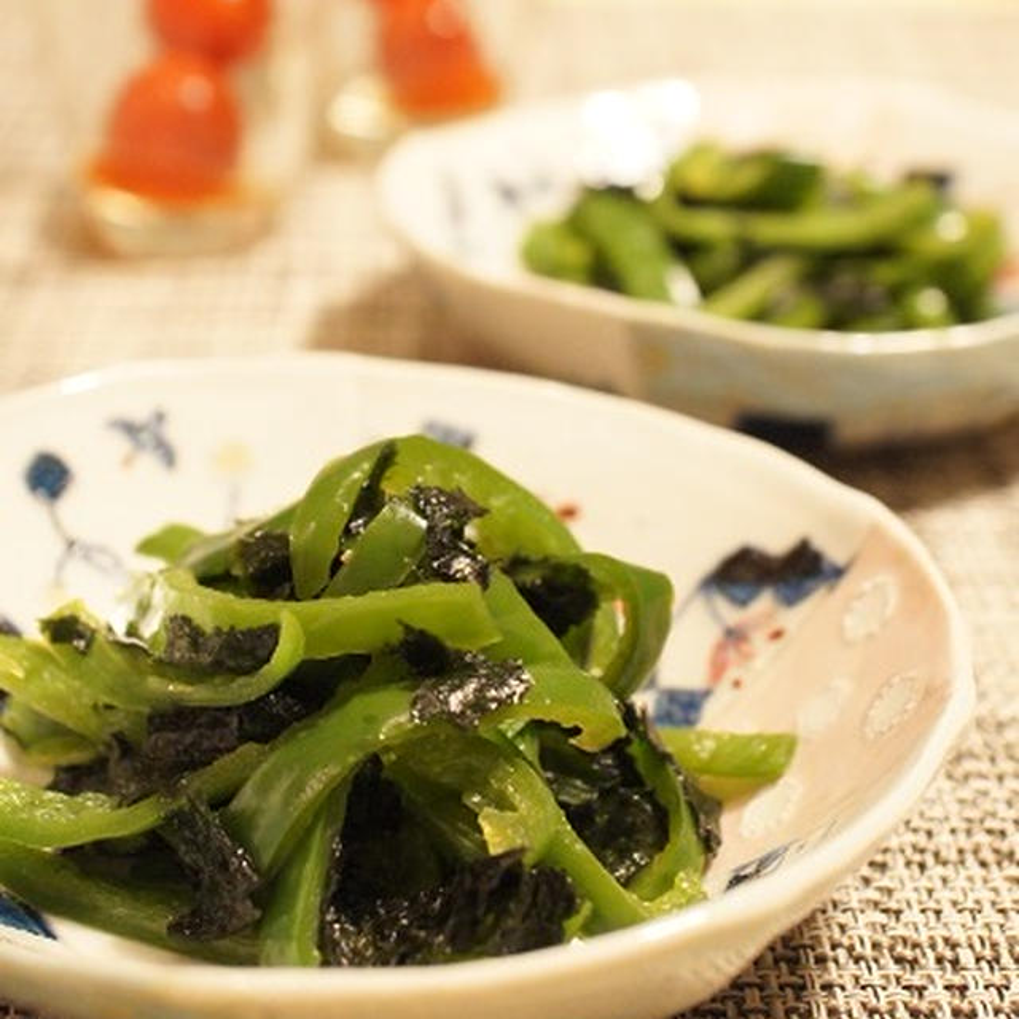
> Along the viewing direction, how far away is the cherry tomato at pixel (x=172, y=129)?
50.2 centimetres.
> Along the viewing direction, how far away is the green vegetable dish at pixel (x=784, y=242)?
46.4 centimetres.
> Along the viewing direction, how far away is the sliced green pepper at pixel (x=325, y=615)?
29.7 centimetres.
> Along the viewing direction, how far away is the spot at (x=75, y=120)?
52.5 centimetres.
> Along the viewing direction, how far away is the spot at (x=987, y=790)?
35.0 centimetres.
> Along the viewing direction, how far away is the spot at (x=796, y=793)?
31.8 centimetres.
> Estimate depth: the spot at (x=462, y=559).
30.5 centimetres.
